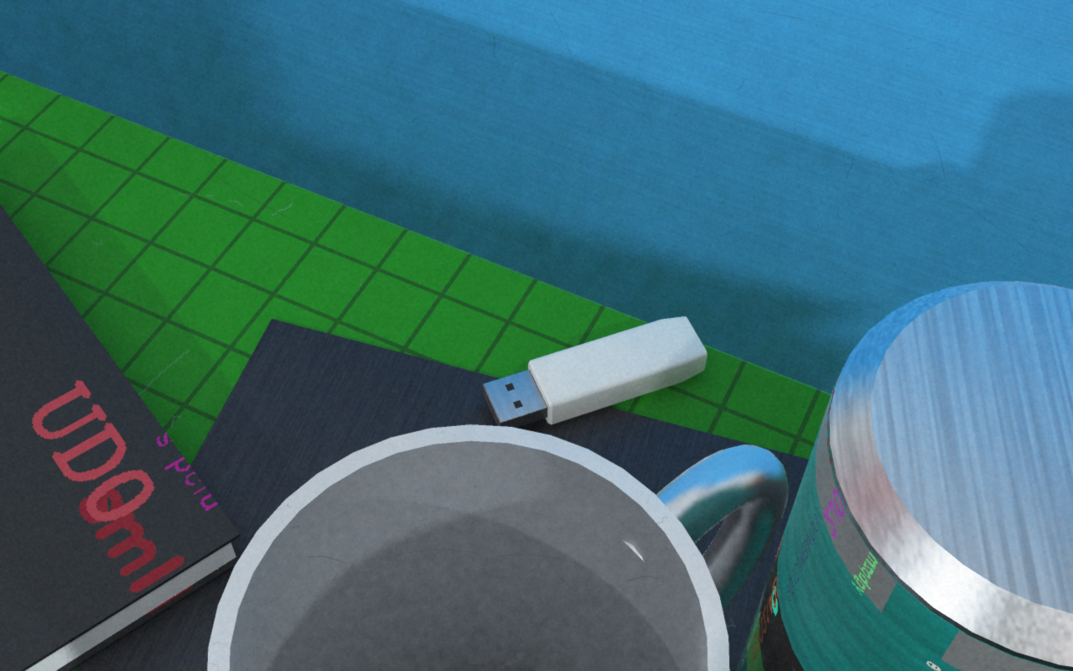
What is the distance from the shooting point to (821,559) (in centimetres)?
15.8

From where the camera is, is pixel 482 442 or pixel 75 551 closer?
pixel 482 442

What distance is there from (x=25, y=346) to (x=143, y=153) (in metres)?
0.079

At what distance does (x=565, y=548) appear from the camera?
0.719 ft

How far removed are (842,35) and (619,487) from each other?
310mm

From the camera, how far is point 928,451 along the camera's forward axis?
14.6 centimetres

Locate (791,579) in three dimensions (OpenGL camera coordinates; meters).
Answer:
(0.034, -0.033, -0.172)

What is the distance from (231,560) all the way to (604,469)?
0.395ft

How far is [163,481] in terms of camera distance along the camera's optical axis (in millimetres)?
283

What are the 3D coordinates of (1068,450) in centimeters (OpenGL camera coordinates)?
(6.0, -1.3, -14.6)

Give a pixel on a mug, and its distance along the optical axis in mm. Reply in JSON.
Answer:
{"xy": [498, 560], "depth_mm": 230}

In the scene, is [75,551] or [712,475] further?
[75,551]

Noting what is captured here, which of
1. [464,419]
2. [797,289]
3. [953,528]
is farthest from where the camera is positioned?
[797,289]

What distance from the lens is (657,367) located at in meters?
0.306

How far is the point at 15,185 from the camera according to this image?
35.3 cm

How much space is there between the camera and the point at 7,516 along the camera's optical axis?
278 millimetres

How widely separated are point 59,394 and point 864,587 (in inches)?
8.28

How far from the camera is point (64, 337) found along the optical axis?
0.307 metres
